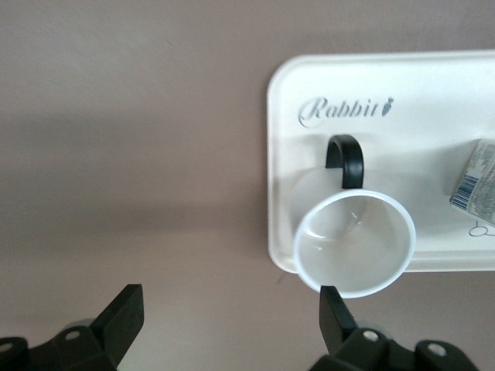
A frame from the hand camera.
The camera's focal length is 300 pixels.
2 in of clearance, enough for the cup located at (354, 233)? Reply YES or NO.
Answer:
NO
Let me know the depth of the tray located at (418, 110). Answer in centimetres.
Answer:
27.7 cm
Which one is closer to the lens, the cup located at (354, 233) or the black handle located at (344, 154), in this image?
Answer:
the black handle
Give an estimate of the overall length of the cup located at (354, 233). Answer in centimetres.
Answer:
12.0 cm
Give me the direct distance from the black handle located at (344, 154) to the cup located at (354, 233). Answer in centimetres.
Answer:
11.6 cm
